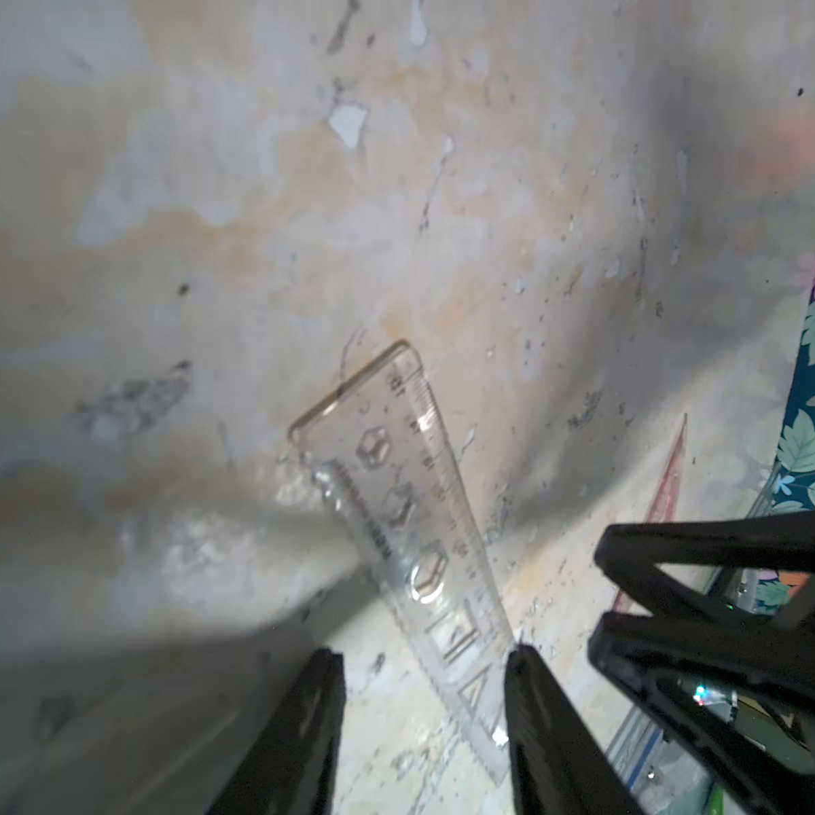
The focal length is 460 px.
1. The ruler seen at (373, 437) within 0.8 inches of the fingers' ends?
No.
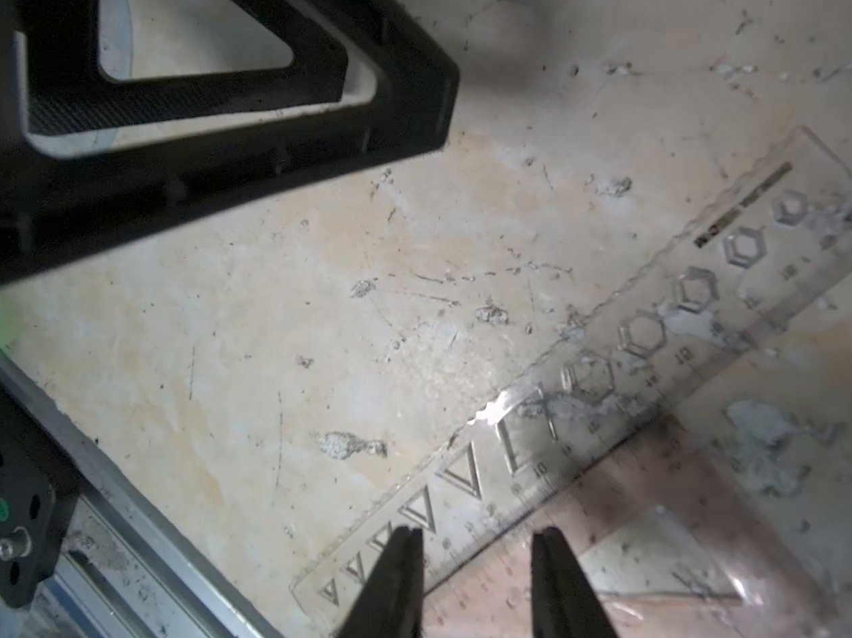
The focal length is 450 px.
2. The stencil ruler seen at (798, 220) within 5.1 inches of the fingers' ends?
Yes.
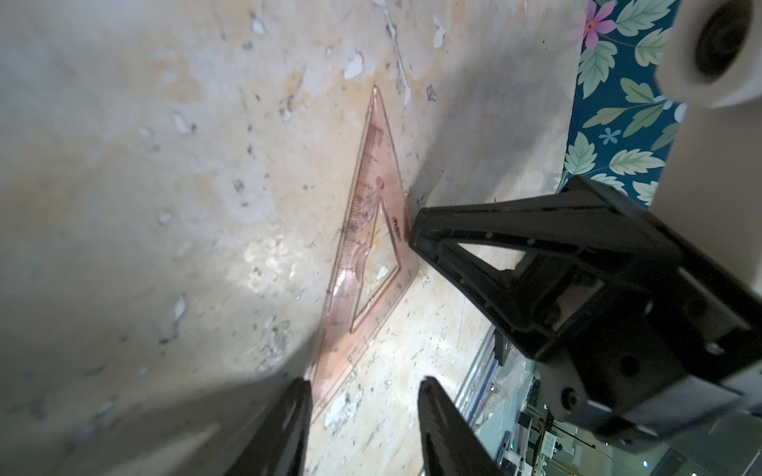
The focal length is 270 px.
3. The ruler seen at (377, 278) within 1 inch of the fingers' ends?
No.
